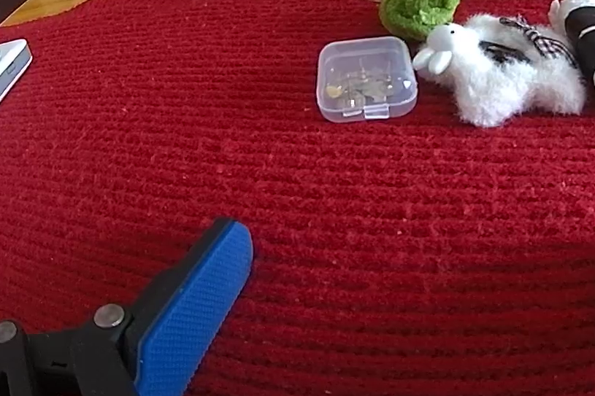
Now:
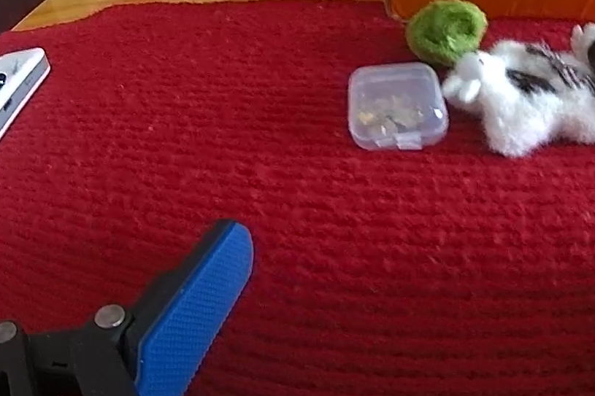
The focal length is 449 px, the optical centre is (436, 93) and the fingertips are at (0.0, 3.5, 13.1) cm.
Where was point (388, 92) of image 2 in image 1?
[358, 65]
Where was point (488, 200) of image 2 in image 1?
[458, 171]
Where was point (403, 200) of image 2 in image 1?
[369, 172]
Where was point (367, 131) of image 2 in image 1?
[335, 104]
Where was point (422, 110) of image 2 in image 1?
[392, 82]
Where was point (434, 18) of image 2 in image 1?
out of view
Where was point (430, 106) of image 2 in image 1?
[399, 77]
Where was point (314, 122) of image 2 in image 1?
[283, 98]
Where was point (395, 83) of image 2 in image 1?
[365, 57]
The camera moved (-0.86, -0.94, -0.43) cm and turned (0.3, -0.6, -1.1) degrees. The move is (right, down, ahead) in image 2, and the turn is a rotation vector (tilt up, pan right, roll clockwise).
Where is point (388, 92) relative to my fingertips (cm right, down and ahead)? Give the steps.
In image 1: (358, 65)
Lens distortion: small
Corrected for the turn = (358, 65) rotated by (-0.3, 0.6, 1.1) degrees = (363, 66)
Shift in y = 66 - 92 = -26 px
Pixels from centre = 66 - 93 = -27 px
Depth = (focal length * move down - pixels from centre * move ahead) / shift = (449 * (-0.94) - (-27) * (-0.43)) / (-26) = (-422.06 - 11.61) / (-26) = -433.67 / (-26) = 16.7 cm
Right of the camera = (x - centre x) * depth / focal length = (388 - 436) * 16.7 / 449 = -1.8 cm
Down from the camera = (y - centre y) * depth / focal length = (92 - 93) * 16.7 / 449 = 0.0 cm
From the fingertips = (right, down, depth) - fingertips = (-1.8, 0.0, 16.7) - (0.0, 3.5, 13.1) = (-1.8, -3.5, 3.6) cm
Would closing now pinch that exact spot? no
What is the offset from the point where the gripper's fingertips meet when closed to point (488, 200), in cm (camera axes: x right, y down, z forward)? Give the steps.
In image 1: (458, 171)
Lens distortion: small
Corrected for the turn = (458, 171) rotated by (-0.3, 0.6, 1.1) degrees = (461, 174)
Shift in x = 461 - 488 = -27 px
Pixels from centre = 461 - 436 = 25 px
Depth = (focal length * move right - pixels from centre * move ahead) / shift = (449 * (-0.86) - 25 * (-0.43)) / (-27) = (-386.14 - (-10.75)) / (-27) = -375.39 / (-27) = 13.9 cm
Right of the camera = (x - centre x) * depth / focal length = (488 - 436) * 13.9 / 449 = 1.6 cm
Down from the camera = (y - centre y) * depth / focal length = (200 - 93) * 13.9 / 449 = 3.3 cm
From the fingertips = (right, down, depth) - fingertips = (1.6, 3.3, 13.9) - (0.0, 3.5, 13.1) = (1.6, -0.2, 0.8) cm
Would closing now pinch that exact spot? maybe
